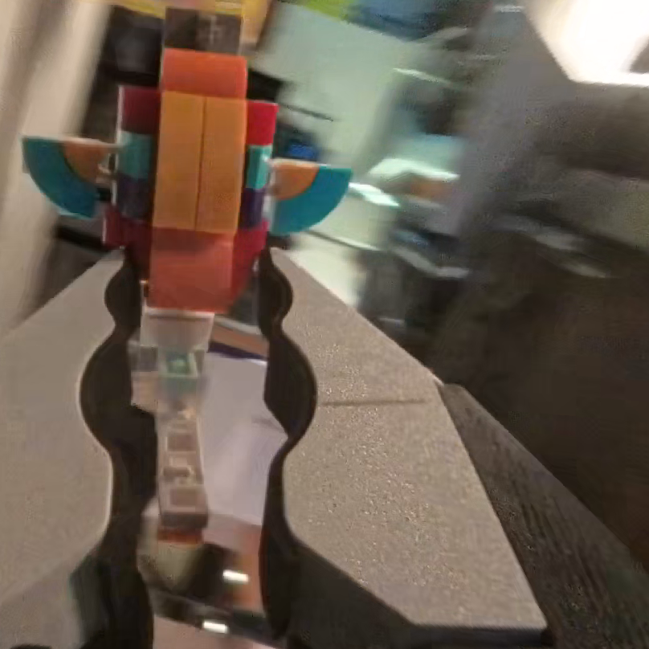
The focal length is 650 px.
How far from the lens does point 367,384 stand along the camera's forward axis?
9.8 cm

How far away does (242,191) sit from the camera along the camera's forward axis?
12.8 cm

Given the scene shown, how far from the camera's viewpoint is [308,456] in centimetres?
8.4

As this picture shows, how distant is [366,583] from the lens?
0.227 feet

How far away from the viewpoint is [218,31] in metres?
0.127

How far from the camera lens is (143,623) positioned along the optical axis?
0.651 metres
